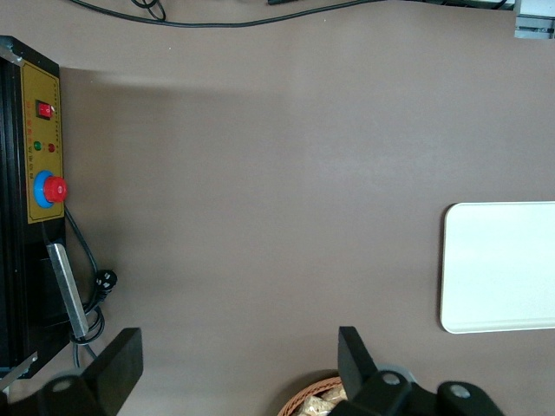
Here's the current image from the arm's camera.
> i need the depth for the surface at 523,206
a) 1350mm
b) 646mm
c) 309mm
b
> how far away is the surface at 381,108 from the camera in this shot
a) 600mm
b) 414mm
a
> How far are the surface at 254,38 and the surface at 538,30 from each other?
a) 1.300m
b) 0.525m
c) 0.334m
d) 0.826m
b
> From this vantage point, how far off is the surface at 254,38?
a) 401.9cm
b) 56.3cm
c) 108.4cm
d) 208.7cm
b
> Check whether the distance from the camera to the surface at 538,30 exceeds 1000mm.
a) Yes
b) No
b
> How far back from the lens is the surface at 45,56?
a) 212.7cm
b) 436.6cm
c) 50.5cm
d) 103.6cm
c
